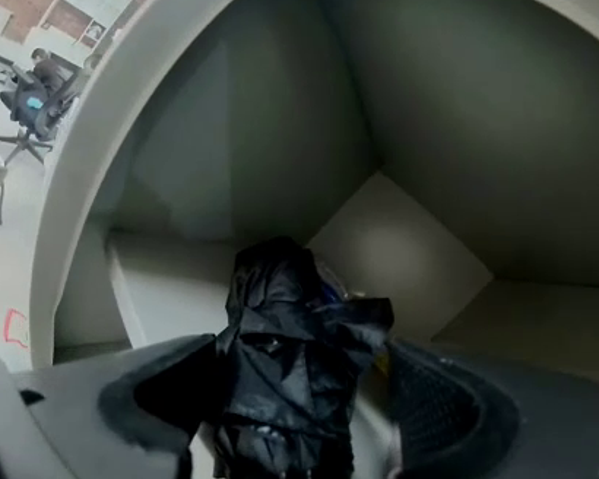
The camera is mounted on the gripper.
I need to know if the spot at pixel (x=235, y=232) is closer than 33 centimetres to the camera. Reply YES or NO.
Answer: YES
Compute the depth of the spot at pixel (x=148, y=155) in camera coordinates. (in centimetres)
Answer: 12.5
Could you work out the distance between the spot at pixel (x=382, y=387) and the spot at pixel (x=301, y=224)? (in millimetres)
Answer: 272
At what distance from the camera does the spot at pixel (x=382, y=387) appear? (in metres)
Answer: 0.264
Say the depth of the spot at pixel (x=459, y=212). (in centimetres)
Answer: 24.7
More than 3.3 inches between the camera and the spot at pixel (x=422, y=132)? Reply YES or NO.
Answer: YES
